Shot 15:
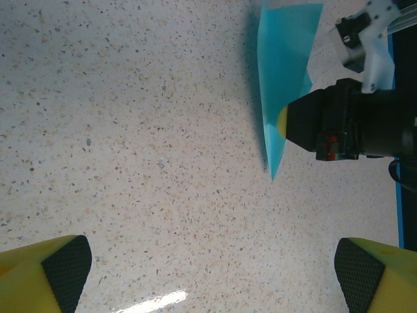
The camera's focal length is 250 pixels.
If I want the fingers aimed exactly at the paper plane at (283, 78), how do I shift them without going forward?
Shift it 3.4 in right and 0.7 in up.
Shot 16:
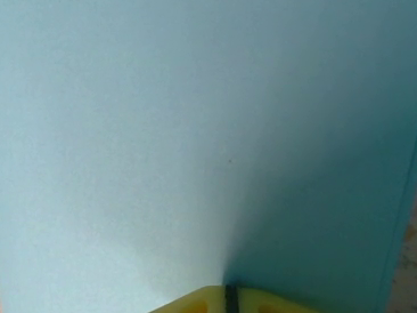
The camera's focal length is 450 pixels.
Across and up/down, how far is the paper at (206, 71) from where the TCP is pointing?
Translate 0.2 in left and 1.9 in up.
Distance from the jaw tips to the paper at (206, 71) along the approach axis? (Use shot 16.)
0.3 in in the pointing direction.
